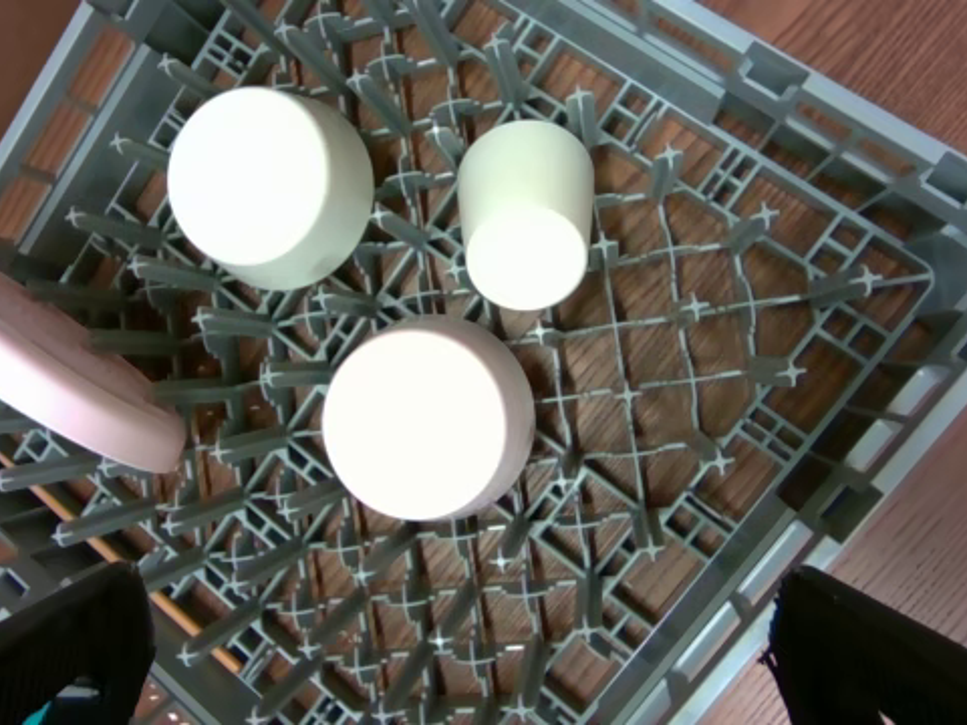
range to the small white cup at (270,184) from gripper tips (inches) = 12.2
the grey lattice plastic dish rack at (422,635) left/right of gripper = left
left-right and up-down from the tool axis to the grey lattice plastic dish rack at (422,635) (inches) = left 1.0, then down 10.1
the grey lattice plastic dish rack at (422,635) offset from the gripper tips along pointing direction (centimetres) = 23.0
